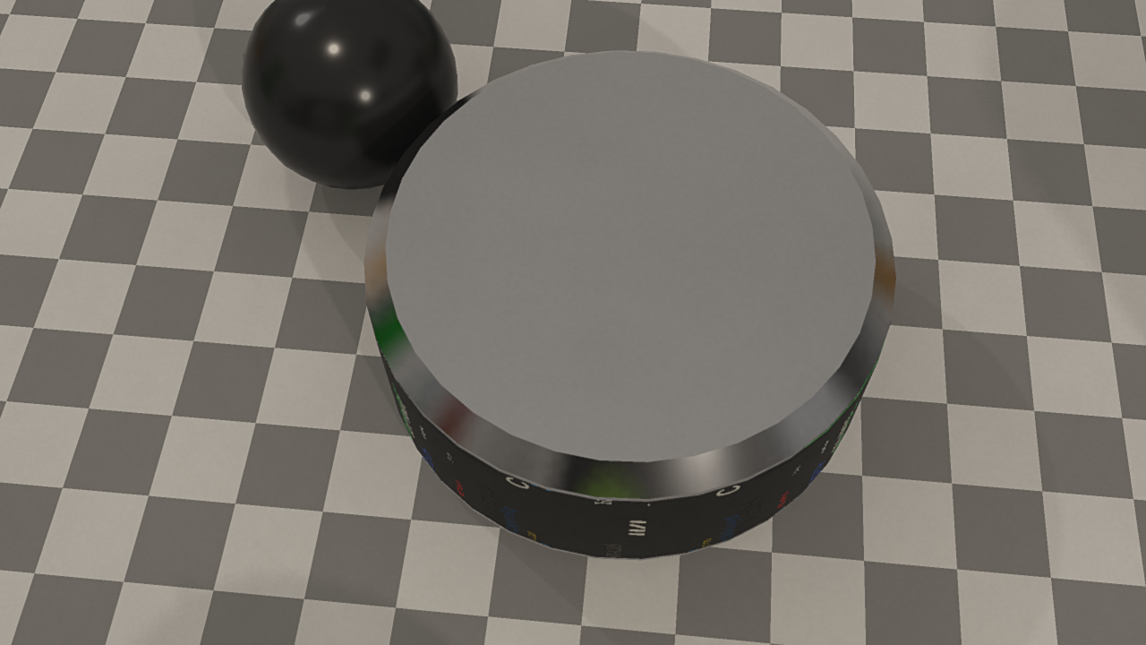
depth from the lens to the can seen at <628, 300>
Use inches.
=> The can seen at <628, 300> sits about 7.2 inches away.
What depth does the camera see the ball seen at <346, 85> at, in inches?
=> Looks like 8.1 inches.
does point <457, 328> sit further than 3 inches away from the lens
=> Yes
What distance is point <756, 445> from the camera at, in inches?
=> Maybe 6.8 inches.
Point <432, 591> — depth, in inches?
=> The camera is 7.8 inches from point <432, 591>.
